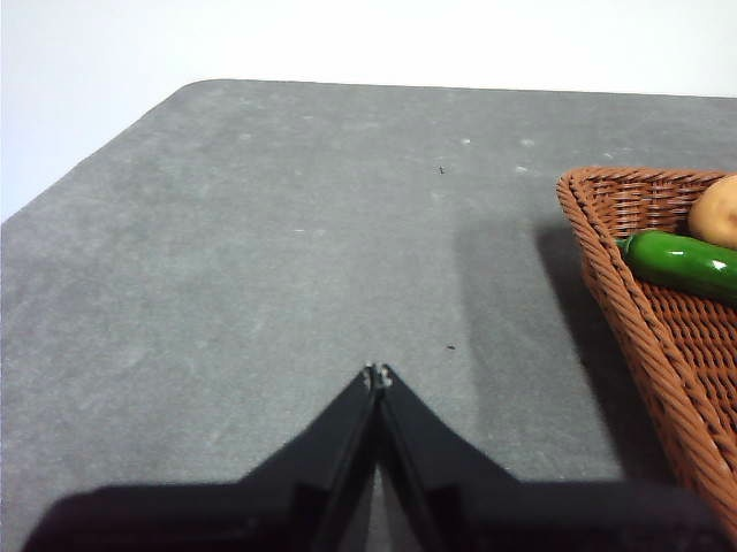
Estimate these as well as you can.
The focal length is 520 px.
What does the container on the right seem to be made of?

Woven brown wicker

Report the point-to-point distance between the point at <324, 77> and the wicker basket @ <645, 312>. No need to be exact.

24 inches

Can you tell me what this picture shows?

A mostly bare grey surface is seen past a dark gripper, with a brown woven basket at the right edge holding a shiny green vegetable-like item and a round tan item.

Need depth of the point at <324, 77> from the camera. No need to be exact.

29 inches

What's the camera's distance to the wicker basket @ <645, 312>? No need to be exact.

9 inches

